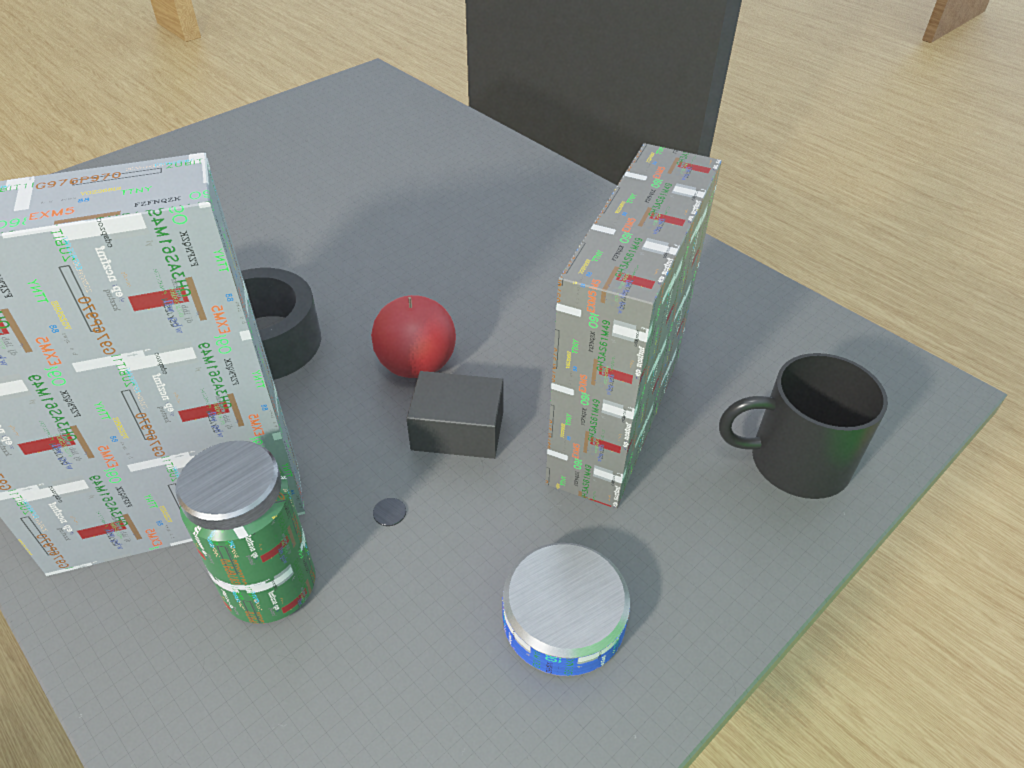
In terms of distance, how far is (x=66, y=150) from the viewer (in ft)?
7.839

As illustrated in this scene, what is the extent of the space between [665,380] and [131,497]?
42.2 cm

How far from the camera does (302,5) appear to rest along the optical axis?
125.92 inches

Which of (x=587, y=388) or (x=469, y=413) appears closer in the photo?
(x=587, y=388)

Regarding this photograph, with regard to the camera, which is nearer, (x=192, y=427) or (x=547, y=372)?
(x=192, y=427)

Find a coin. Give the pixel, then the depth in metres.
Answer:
(389, 512), 0.610 metres

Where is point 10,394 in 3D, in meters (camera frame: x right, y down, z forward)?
(-0.288, 0.006, 0.455)

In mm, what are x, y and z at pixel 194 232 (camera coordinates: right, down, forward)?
(-168, -80, 420)

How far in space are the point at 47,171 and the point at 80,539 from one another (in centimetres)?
216.8

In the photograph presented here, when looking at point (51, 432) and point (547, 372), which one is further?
point (547, 372)

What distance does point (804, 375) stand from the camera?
63.5 centimetres

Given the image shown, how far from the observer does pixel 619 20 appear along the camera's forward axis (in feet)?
4.934

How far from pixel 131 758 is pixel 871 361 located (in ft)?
2.193

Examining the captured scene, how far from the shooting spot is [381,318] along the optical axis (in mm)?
680

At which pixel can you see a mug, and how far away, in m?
[803, 441], 0.587 m

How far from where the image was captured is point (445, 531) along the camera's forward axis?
1.971 feet

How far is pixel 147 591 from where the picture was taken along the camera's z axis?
1.849 feet

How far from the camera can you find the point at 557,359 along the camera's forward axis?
53.1cm

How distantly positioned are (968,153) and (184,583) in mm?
2614
